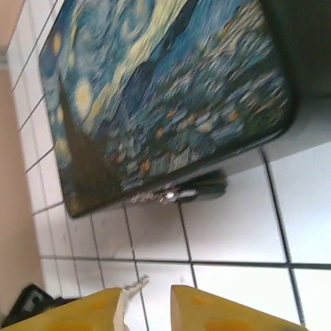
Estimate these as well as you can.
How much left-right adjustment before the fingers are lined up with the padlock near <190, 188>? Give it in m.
0.034 metres right

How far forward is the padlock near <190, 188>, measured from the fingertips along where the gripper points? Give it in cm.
13.1 centimetres

